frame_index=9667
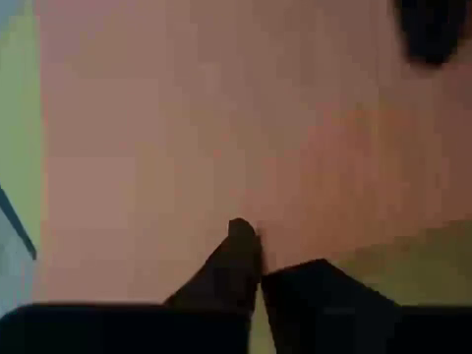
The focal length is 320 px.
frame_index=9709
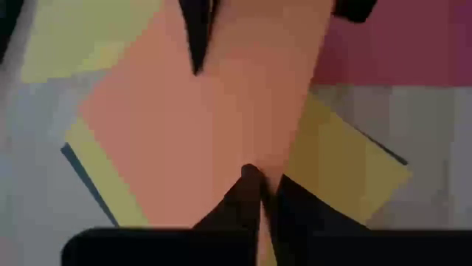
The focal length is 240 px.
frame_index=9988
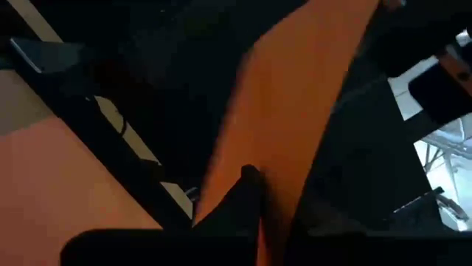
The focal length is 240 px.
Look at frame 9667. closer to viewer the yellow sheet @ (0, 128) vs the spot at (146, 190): the spot at (146, 190)
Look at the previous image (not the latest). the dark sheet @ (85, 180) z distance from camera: 0.295 m
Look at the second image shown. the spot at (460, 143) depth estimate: 0.191 m
